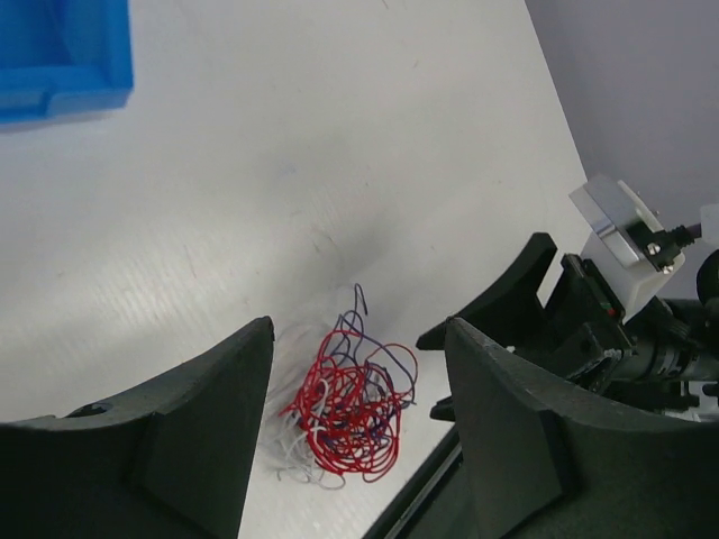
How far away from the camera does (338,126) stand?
40.0 centimetres

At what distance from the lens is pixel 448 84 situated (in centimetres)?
50.2

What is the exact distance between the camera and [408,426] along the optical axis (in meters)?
0.422

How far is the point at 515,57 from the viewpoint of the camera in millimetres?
591

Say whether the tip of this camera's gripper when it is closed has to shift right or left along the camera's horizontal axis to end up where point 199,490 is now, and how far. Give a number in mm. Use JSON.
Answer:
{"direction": "left", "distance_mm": 29}

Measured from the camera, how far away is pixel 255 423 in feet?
0.410

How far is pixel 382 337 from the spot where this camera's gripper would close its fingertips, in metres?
0.266

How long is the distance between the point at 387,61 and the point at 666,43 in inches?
16.37

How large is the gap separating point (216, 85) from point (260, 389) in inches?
11.10

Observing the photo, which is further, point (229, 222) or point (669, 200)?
point (669, 200)

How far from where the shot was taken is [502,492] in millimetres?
89

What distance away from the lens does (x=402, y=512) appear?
1.345 ft

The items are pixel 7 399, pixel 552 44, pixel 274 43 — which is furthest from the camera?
pixel 552 44

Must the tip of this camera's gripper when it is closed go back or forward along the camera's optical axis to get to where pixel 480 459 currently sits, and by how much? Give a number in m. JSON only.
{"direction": "back", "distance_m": 0.044}

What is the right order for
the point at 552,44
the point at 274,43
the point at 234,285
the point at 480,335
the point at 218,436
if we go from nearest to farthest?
the point at 218,436 → the point at 480,335 → the point at 234,285 → the point at 274,43 → the point at 552,44

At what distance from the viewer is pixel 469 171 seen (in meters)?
0.509

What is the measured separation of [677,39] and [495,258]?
39.0cm

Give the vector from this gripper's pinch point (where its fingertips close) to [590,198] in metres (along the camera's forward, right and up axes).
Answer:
(0.087, 0.125, 0.060)

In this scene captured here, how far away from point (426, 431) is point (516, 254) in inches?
9.88

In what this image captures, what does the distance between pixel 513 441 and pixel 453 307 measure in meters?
0.397

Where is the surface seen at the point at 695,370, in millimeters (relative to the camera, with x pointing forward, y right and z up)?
(270, 207, -58)

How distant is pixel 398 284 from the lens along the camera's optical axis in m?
0.428

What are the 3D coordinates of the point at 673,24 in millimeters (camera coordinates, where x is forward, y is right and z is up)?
(569, 406, 329)

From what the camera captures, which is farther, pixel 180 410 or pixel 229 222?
pixel 229 222

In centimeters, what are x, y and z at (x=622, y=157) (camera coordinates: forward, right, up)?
(68.4, 40.9, 18.6)

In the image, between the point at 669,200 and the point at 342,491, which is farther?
the point at 669,200
